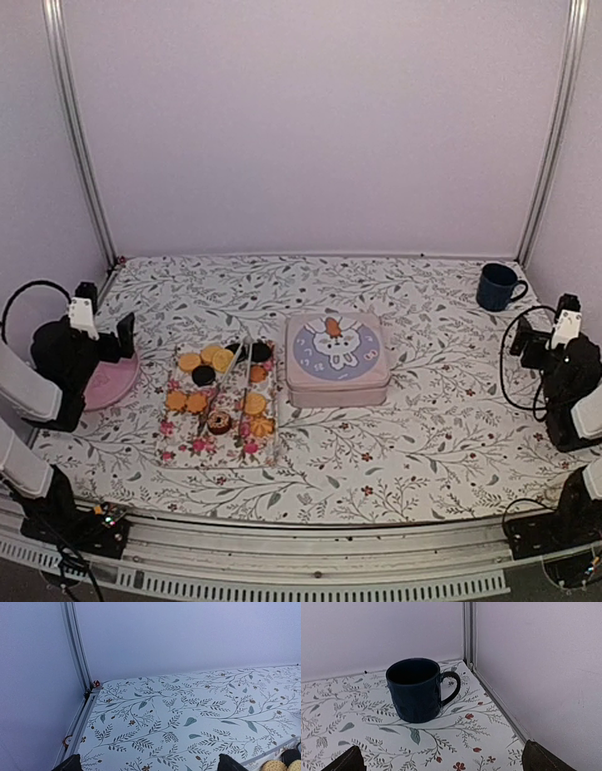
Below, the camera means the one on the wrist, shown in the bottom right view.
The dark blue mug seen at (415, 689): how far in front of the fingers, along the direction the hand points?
Roughly 16.6 cm
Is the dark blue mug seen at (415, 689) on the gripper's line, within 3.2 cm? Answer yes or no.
No
